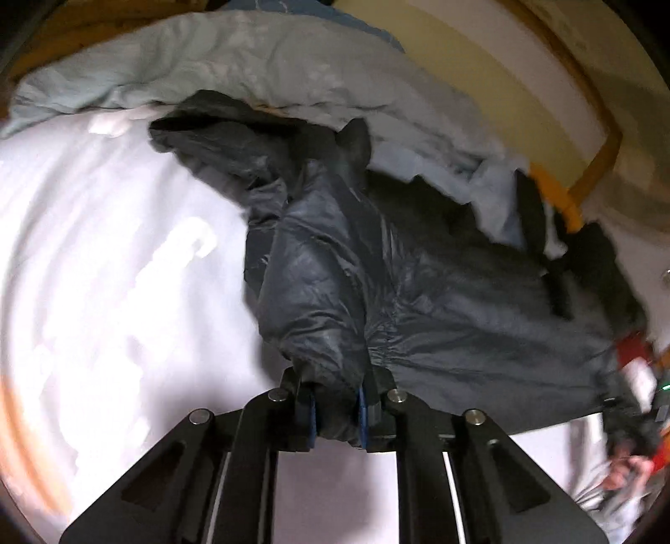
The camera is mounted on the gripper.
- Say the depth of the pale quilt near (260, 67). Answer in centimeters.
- 37.2cm
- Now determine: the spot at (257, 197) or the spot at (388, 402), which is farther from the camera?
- the spot at (257, 197)
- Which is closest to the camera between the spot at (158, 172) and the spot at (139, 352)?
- the spot at (139, 352)
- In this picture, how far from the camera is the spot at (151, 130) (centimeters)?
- 19.1cm
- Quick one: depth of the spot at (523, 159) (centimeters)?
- 66.0cm
